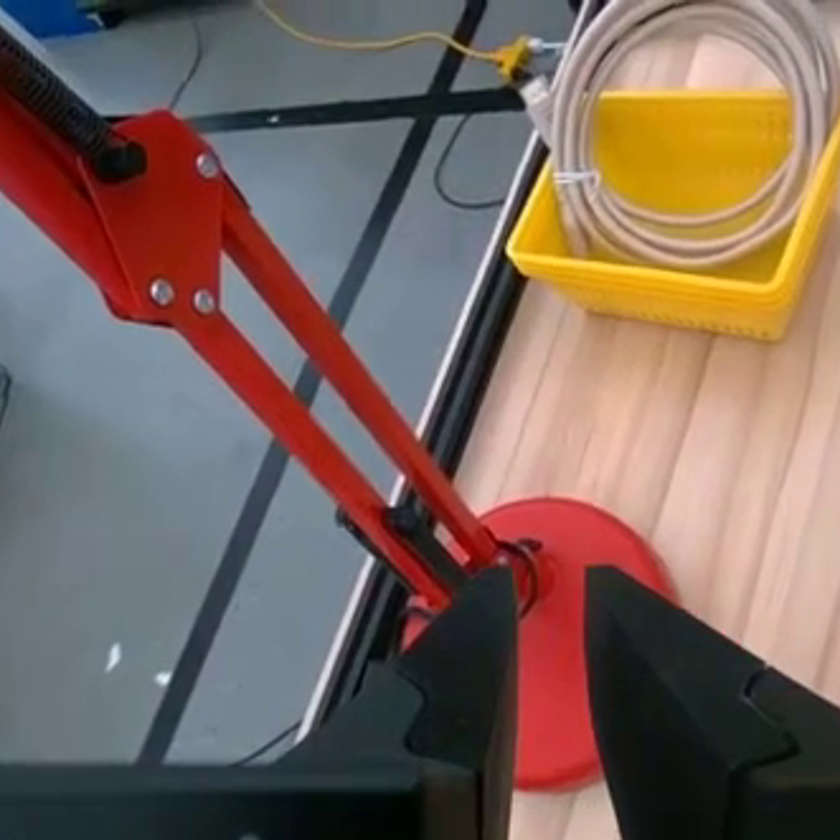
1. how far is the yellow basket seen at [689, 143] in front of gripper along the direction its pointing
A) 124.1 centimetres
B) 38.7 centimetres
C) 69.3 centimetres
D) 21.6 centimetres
B
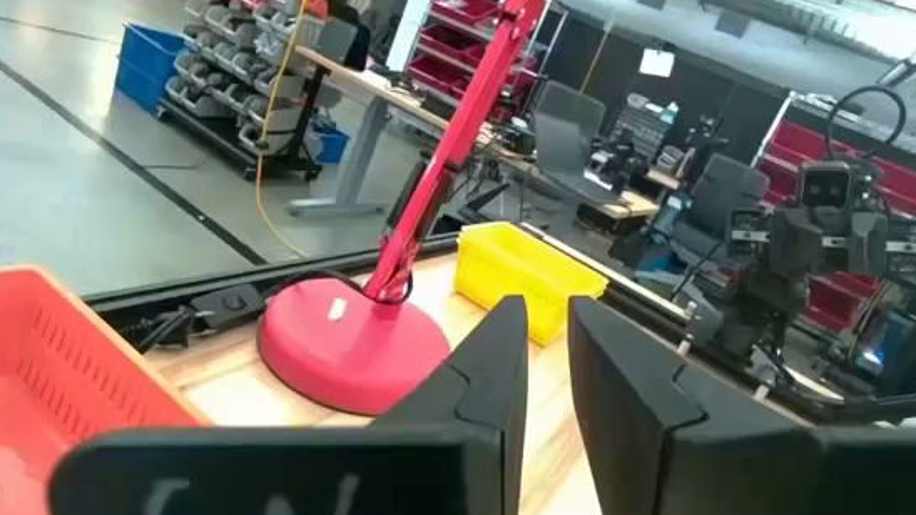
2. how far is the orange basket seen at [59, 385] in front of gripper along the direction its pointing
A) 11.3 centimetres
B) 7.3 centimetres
A
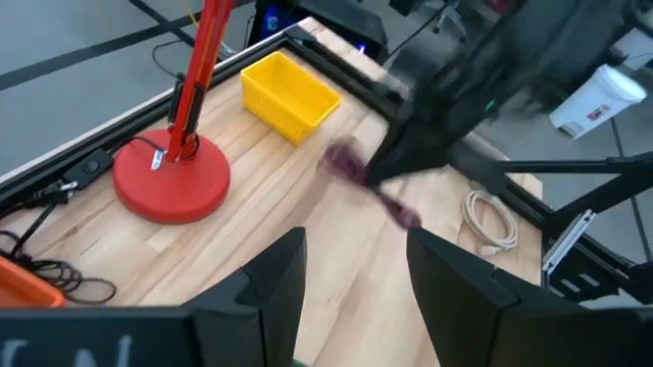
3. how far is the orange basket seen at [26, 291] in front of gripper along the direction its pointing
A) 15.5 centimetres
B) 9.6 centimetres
A
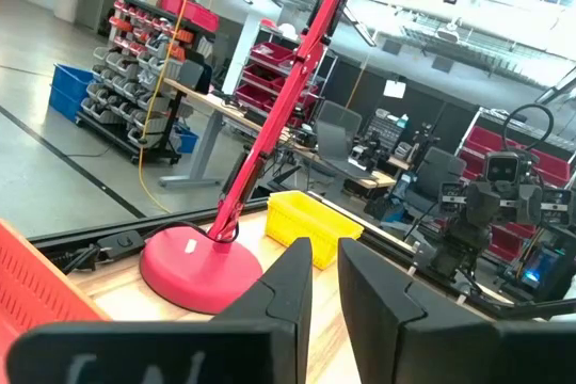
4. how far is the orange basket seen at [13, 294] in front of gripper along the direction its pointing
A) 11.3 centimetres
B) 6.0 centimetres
A
